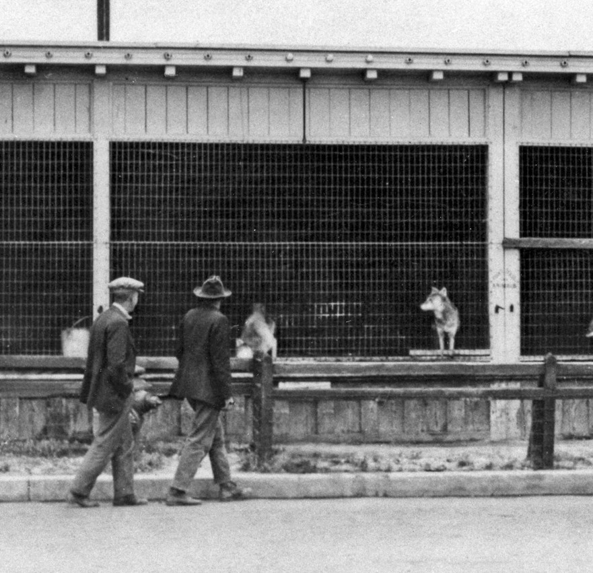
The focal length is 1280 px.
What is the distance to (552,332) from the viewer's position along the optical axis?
45.6 ft

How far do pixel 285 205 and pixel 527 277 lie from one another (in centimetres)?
274

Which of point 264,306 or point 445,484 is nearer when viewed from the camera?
point 445,484

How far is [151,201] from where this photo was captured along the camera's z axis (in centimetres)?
1341

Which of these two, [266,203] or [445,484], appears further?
[266,203]

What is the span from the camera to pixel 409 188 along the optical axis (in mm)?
13625

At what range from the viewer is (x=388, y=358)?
1369 centimetres

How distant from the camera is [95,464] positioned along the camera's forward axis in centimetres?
1023

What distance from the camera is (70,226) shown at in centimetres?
1334

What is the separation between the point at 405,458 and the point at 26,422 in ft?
12.7

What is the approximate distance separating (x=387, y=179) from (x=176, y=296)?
2.56m

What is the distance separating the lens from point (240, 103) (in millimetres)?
13539

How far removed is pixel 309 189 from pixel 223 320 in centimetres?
325

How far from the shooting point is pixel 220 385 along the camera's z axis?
34.5 ft

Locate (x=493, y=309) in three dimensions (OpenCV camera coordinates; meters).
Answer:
(2.12, 0.25, 13.71)

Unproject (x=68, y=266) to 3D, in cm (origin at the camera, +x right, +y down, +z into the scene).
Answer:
(-238, -21, 1333)

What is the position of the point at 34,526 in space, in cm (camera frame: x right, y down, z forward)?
(-192, 176, 937)

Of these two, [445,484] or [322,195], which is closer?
[445,484]

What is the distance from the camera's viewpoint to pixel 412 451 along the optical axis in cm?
1290

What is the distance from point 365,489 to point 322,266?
312cm

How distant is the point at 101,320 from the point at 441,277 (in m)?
4.60
